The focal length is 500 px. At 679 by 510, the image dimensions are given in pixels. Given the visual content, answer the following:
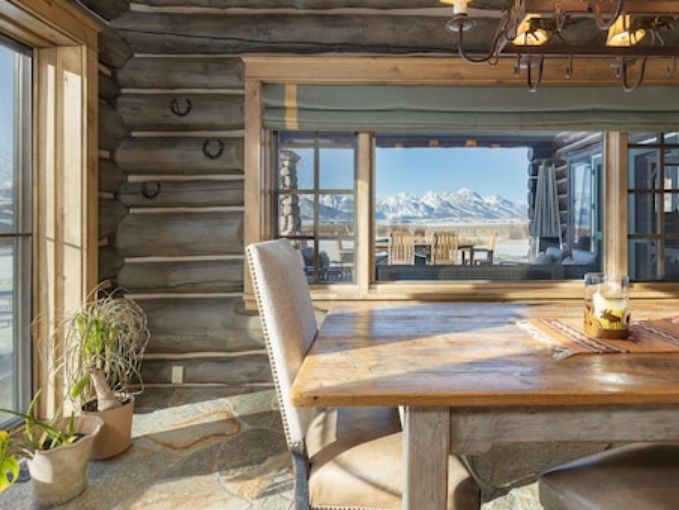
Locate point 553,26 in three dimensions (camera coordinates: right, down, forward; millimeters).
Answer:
(837, -893, 1851)

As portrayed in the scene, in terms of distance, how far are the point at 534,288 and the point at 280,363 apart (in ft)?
7.60

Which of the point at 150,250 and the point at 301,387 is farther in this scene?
the point at 150,250

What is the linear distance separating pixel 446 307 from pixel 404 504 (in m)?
1.07

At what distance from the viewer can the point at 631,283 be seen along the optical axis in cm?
327

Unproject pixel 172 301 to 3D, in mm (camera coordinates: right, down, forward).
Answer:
(-1105, 305, 3525)

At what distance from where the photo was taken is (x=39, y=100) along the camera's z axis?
295 cm

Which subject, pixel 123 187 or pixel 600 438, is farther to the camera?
pixel 123 187

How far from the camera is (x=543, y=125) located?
122 inches

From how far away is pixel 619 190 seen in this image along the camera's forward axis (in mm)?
3172

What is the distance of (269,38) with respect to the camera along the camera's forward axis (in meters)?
3.27

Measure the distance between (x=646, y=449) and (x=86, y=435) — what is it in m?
2.22

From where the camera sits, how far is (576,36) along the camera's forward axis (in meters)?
3.08

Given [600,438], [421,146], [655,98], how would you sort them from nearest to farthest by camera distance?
[600,438], [655,98], [421,146]

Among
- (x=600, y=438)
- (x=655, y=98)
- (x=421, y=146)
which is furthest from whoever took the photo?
(x=421, y=146)

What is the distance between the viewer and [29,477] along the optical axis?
249 centimetres

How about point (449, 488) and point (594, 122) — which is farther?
point (594, 122)

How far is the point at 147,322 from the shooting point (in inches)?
138

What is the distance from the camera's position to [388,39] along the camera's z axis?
319cm

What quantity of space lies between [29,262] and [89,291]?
0.33 m

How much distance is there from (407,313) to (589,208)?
21.9 ft

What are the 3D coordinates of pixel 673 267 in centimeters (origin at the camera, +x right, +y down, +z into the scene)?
(235, 9, 332)

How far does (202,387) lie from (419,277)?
1793 millimetres
